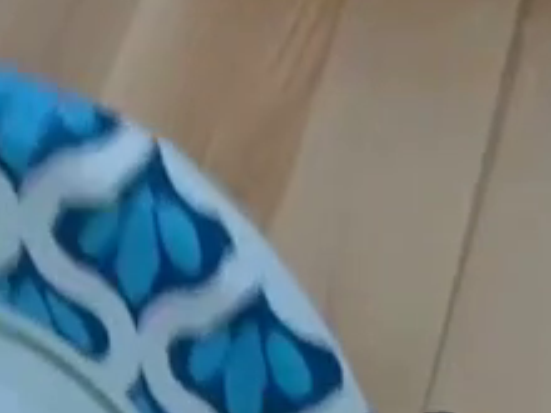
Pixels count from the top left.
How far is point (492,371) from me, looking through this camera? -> 18.0 centimetres
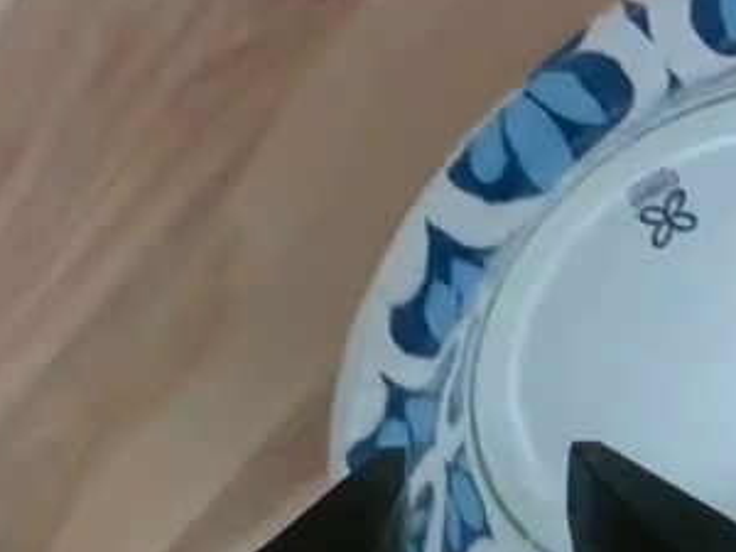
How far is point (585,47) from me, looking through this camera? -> 10.7 centimetres
